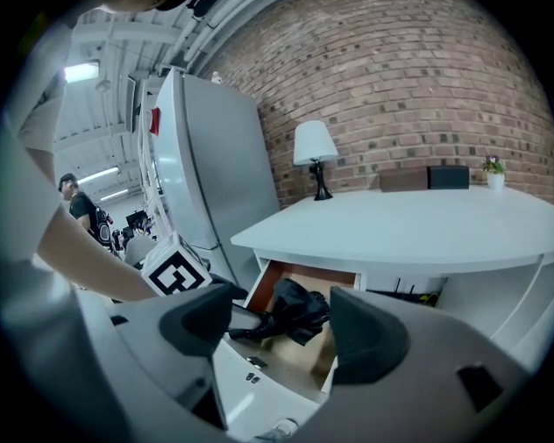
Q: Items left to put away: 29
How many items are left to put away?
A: 29 items
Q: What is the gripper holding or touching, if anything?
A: It seems to be touching or holding some crumpled black material at the open drawer.
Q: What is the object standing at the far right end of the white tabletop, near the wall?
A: It is a small plant in a white pot.
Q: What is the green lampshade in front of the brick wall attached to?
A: The lampshade is white, not green; it's on a black lamp base.
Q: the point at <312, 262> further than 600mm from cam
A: No.
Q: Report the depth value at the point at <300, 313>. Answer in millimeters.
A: 264mm.
